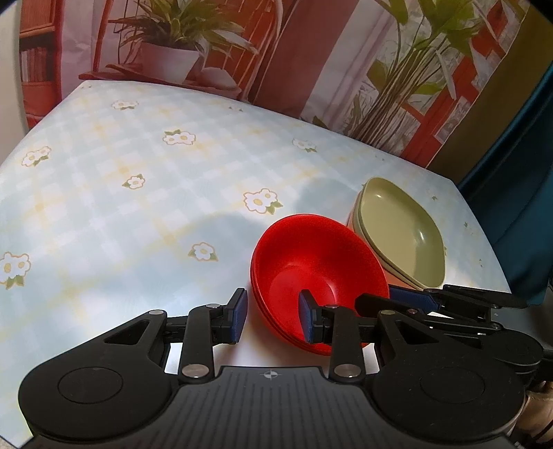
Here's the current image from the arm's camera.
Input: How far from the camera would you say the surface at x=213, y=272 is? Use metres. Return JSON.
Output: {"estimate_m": 0.22}
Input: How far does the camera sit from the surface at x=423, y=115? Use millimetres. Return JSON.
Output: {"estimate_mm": 520}
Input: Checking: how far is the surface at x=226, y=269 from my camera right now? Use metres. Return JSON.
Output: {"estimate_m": 0.23}
